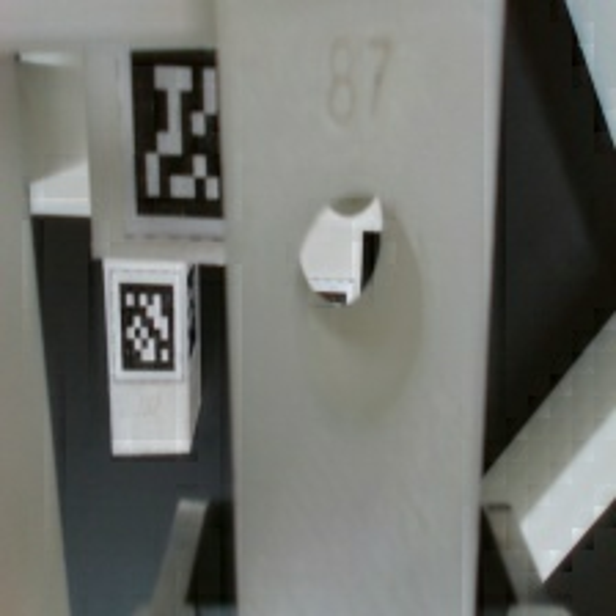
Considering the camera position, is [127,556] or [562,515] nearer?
[562,515]

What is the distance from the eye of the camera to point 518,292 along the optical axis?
202 millimetres

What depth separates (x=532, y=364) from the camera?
0.679 feet

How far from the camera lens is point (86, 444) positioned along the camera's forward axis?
20.9 centimetres

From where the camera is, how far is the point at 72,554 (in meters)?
0.217

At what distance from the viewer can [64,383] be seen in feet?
0.670

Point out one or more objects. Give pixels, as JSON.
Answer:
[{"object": "bar", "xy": [358, 386]}]

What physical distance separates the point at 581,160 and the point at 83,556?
0.258 meters

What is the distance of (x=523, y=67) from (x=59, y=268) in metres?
0.211

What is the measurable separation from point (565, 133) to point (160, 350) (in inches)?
7.10

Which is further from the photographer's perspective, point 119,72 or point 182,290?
point 182,290

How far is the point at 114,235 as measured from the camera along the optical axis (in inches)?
3.66

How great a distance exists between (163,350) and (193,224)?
0.281ft

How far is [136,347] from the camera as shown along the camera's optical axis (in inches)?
6.65

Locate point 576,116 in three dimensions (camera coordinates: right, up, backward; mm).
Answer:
(116, 46, -192)

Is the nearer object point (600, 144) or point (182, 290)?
point (182, 290)

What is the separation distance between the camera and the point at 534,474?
0.642 feet

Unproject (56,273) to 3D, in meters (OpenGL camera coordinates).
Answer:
(-0.115, 0.008, -0.197)
